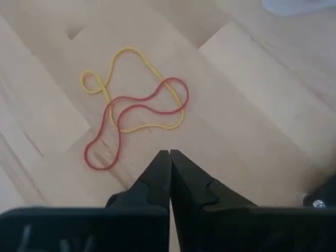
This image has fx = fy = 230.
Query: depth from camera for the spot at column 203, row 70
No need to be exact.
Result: Looks like 24 cm.
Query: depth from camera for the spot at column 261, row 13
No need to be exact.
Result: Looks like 24 cm.
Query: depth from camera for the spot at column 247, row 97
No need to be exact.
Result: Looks like 23 cm.
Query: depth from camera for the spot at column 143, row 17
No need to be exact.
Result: Looks like 25 cm.
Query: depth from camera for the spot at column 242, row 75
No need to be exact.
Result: Looks like 23 cm.
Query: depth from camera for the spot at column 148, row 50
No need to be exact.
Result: Looks like 25 cm.
